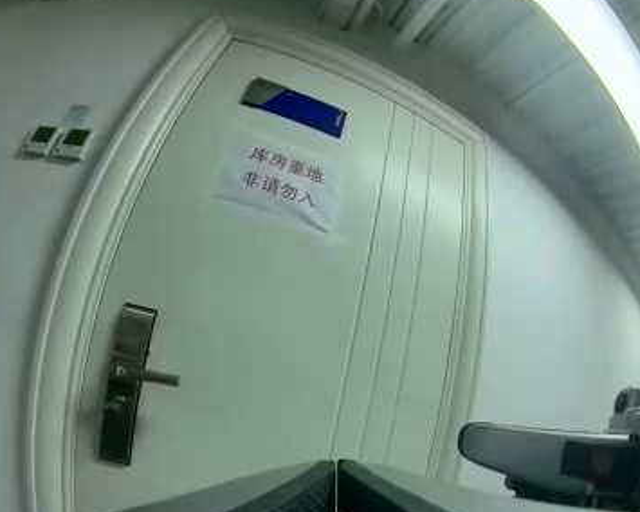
So is pixel (188, 318) further from the camera than 300mm, would you say? True or false? True.
Need depth of the paper notice at (280, 181) from the camera. Tell me briefly. The paper notice at (280, 181) sits about 687mm away.
What's the length of the vector from the lock plate at (127, 384) to pixel (195, 402)? Tell me briefly. Straight line: 144mm.
Depth reading at pixel (195, 402)? Tell me briefly. Roughly 467mm.
Let me know the depth of the lock plate at (127, 384). Tell me briefly. The lock plate at (127, 384) sits about 429mm away.
